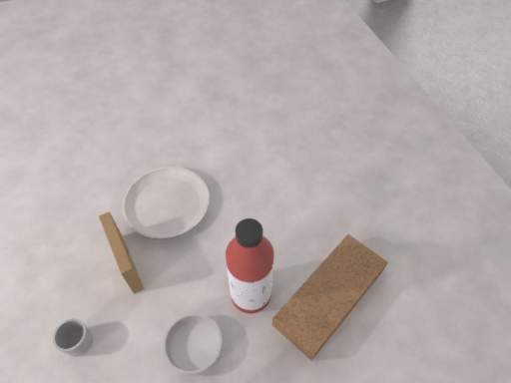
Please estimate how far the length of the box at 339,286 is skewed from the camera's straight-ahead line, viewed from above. 43 degrees
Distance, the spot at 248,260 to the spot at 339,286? 17.0 cm
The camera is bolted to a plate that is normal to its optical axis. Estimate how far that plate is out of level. 35 degrees
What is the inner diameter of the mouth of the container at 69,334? 3.5 cm
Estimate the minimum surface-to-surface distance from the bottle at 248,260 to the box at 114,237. 12.6 cm
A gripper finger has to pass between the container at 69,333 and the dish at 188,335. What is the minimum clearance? 9.8 cm
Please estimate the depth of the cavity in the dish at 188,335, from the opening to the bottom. 1.9 cm
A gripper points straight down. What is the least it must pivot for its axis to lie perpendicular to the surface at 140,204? 1 degree
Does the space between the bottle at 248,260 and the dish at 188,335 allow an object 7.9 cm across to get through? No
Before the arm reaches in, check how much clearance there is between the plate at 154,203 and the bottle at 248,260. 10.8 cm
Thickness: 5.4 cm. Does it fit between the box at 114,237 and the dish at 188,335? Yes
